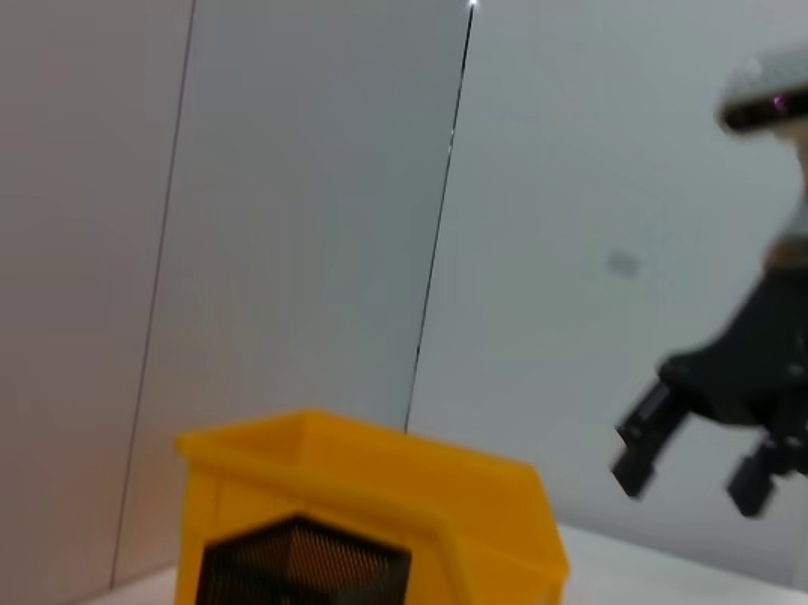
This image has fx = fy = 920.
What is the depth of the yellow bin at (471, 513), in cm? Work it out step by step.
True size ~ 23.4 cm
Edges: (184, 513), (559, 539)
Apparent size = sqrt((559 - 184)**2 + (539 - 513)**2) = 376 px
Distance from the camera = focal length * true size / apparent size = 920 * 23.4 / 376 = 57.3 cm
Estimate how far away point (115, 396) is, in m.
0.574
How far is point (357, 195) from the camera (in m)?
0.804
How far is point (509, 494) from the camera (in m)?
0.604
